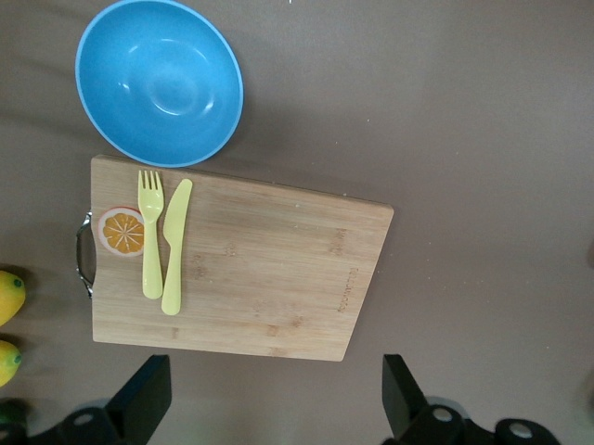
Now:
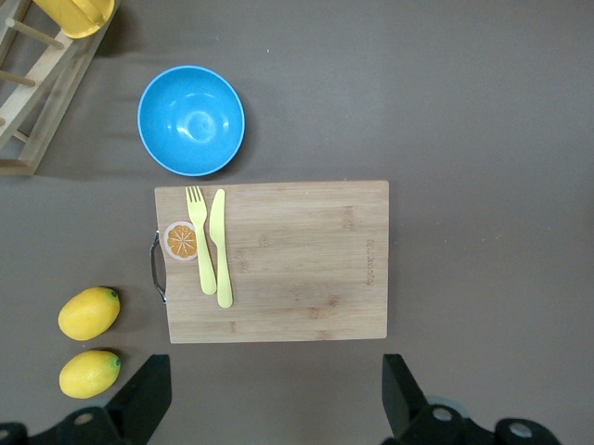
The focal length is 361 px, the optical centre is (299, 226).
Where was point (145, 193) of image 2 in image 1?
[76, 159]
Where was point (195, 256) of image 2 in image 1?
[139, 253]
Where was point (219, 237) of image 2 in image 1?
[175, 237]
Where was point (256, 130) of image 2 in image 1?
[249, 109]
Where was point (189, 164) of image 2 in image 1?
[149, 143]
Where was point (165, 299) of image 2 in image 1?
[91, 294]
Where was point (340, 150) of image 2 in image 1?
[348, 160]
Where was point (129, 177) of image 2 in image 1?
[53, 132]
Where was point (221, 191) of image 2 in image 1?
[187, 181]
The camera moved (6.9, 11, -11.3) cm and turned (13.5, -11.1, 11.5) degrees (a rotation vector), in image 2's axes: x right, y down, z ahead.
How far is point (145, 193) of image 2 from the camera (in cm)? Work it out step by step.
Same point in image 1: (76, 159)
Lens distortion: small
With the camera's turn undone = (76, 159) rotated by (-13.5, 11.1, -11.5) degrees = (164, 282)
Shift in y = 282 - 193 = 89 px
Pixels from centre = 282 - 226 = 56 px
Depth = (focal length · move down - pixels from centre · move ahead) / shift = (361 · 11 - 56 · (-11.3)) / 89 = (3971 - (-632.8)) / 89 = 4603.8 / 89 = 51.7 cm
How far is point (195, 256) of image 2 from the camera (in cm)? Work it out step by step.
Same point in image 1: (139, 253)
Lens distortion: small
With the camera's turn undone = (139, 253) rotated by (-13.5, 11.1, -11.5) degrees = (227, 362)
Shift in y = 362 - 256 = 106 px
Pixels from centre = 362 - 226 = 136 px
Depth = (focal length · move down - pixels from centre · move ahead) / shift = (361 · 11 - 136 · (-11.3)) / 106 = (3971 - (-1536.8)) / 106 = 5507.8 / 106 = 52.0 cm
